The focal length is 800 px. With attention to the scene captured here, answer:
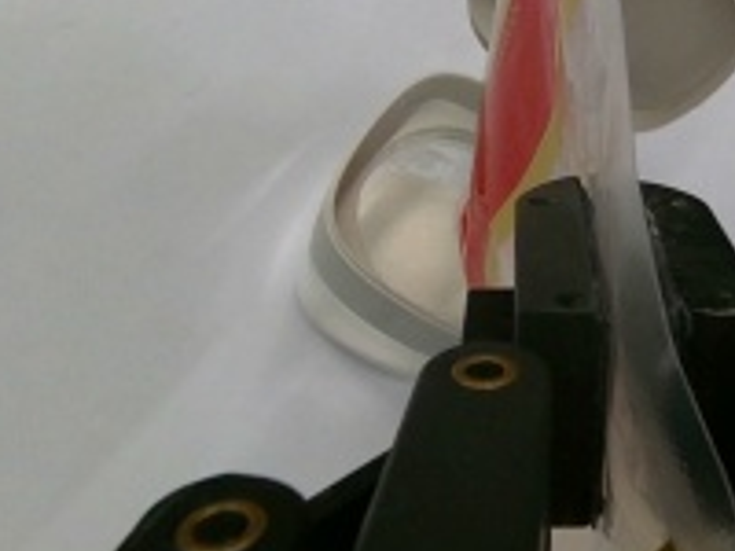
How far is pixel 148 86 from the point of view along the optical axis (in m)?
0.333

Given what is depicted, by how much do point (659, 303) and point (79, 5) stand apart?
12.28 inches

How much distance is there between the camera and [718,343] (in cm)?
7.8

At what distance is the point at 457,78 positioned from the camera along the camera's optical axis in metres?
0.240

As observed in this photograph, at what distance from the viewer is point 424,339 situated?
238 millimetres

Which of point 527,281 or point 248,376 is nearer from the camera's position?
point 527,281

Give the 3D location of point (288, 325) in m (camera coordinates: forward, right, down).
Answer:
(0.320, -0.028, 0.019)

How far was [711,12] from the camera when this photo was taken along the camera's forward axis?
18.1 centimetres

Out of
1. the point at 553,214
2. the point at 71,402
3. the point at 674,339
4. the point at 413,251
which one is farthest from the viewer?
the point at 413,251

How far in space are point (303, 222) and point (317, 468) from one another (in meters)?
0.095

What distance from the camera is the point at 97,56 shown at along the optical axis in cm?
33.2

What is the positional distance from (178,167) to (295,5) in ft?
0.287

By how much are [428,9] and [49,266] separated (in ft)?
0.616

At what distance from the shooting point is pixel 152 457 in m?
0.303

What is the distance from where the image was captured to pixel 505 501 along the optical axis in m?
0.059

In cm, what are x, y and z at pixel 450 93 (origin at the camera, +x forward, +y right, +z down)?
(24.5, 2.6, -5.6)

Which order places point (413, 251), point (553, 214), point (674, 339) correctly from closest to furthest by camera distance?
point (674, 339)
point (553, 214)
point (413, 251)

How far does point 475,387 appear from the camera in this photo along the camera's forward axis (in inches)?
2.89

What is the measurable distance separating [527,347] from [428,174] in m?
0.255

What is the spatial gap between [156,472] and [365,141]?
0.147 metres

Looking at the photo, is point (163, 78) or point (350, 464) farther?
point (163, 78)

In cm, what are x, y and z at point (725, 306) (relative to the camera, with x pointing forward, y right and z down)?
(7.8, 3.7, 0.3)

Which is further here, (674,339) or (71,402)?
(71,402)
